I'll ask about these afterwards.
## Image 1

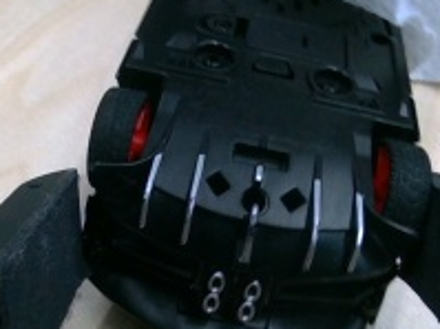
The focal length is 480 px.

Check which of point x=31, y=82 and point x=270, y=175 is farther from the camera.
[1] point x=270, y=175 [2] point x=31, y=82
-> [2] point x=31, y=82
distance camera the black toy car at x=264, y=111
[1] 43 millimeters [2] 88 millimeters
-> [2] 88 millimeters
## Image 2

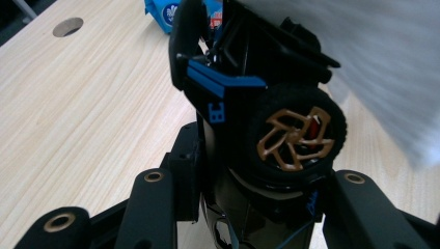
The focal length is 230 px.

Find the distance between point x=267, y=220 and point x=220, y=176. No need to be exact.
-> 22 millimeters
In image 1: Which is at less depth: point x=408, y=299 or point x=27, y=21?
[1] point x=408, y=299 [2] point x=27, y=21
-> [1] point x=408, y=299
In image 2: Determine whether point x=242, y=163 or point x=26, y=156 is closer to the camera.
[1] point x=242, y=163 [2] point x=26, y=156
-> [1] point x=242, y=163
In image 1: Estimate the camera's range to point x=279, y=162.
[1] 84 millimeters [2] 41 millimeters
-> [1] 84 millimeters
